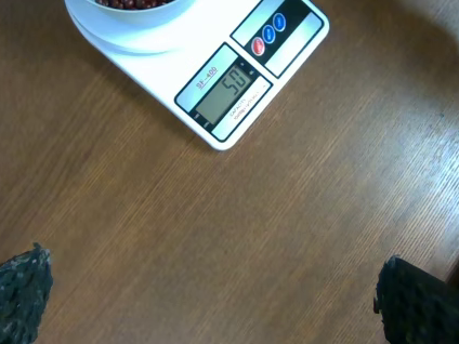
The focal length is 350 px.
side shift to align with the scale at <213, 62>:
5 mm left
distance from camera to the bowl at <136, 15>:
241 mm
alignment offset from the tool axis to the bowl:
57 mm left / 49 mm up
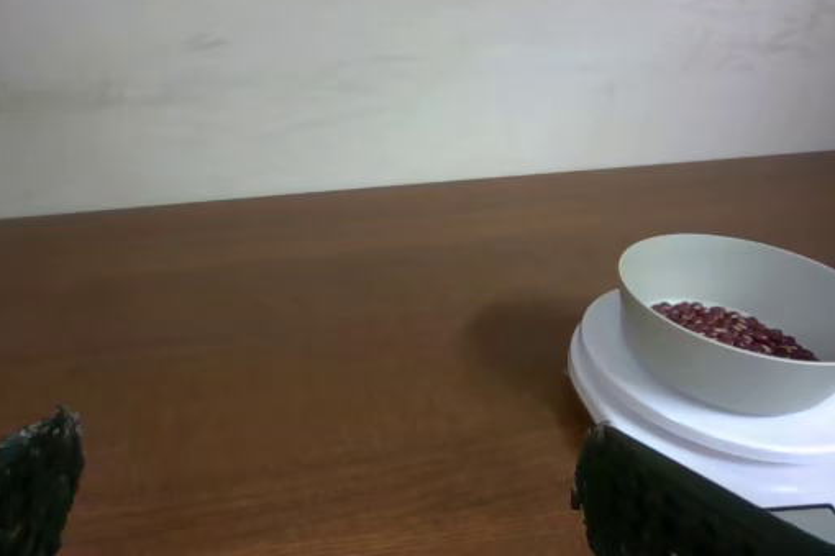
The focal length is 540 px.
side shift to align with the bowl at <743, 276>:
246 mm right
distance from camera to the scale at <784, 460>:
254 mm
alignment offset from the tool axis to the scale:
215 mm right / 125 mm down
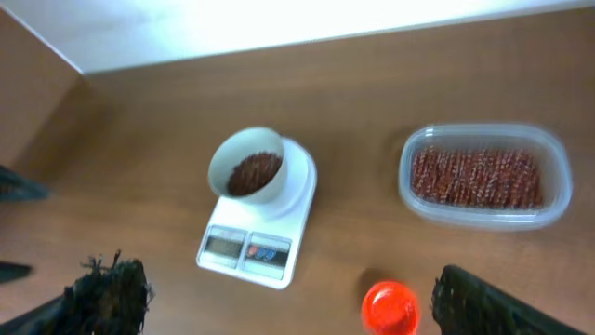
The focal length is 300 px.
side shift to align with the orange scoop:
104 mm right
distance from camera to the bowl at <257, 140>:
475 mm
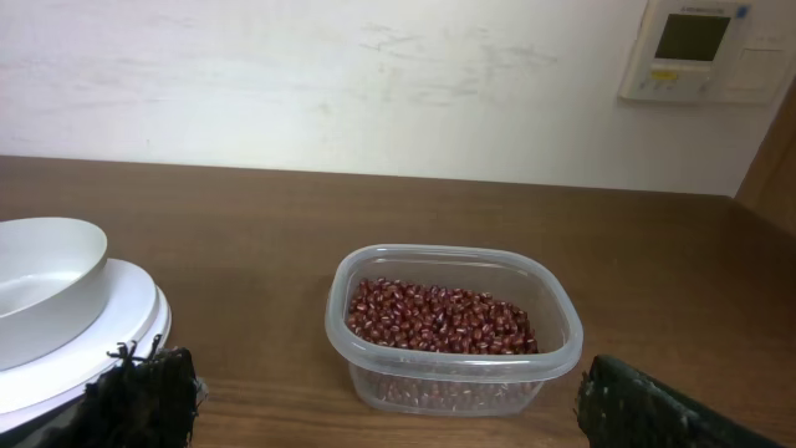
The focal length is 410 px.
side shift to align with the bowl at <54, 248>:
256 mm left
distance from camera to the bowl at <54, 248>:
299 mm
